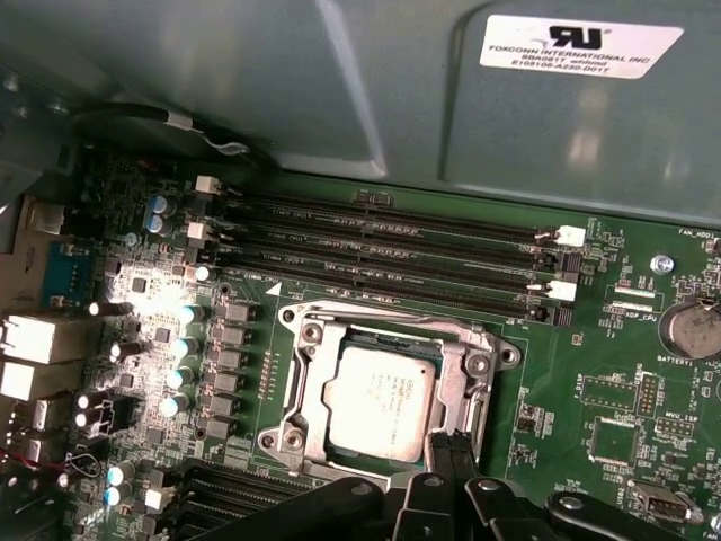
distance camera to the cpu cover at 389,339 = 188 mm.
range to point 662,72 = 80 mm.
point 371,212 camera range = 190 mm.
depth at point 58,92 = 149 mm.
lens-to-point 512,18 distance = 72 mm.
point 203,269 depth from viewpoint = 194 mm.
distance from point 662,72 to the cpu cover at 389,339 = 132 mm.
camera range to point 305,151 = 183 mm.
